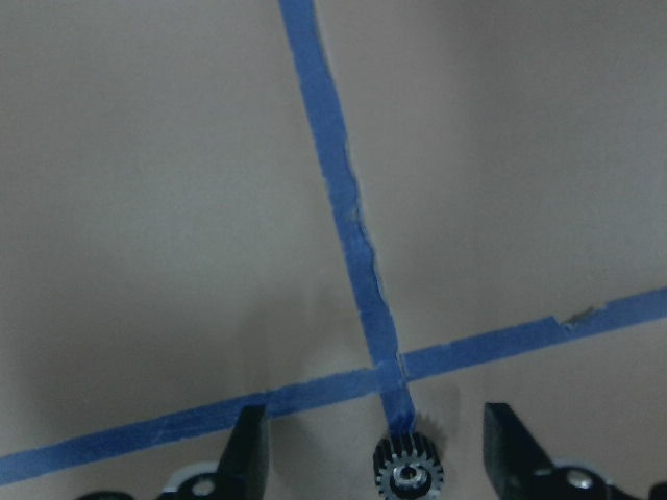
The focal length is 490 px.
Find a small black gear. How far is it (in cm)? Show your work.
Pixel: (406, 463)
Endpoints: (374, 471), (440, 464)
Size in pixels = √((440 − 374)² + (471 − 464)²) = 66 px
Actual size ≈ 2.2 cm
Depth = focal length × actual size ÷ size in pixels = 490 × 2.2 ÷ 66 = 16.3 cm
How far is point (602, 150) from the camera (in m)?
0.149
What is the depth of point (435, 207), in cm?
15.1
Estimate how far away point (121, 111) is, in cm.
14.2
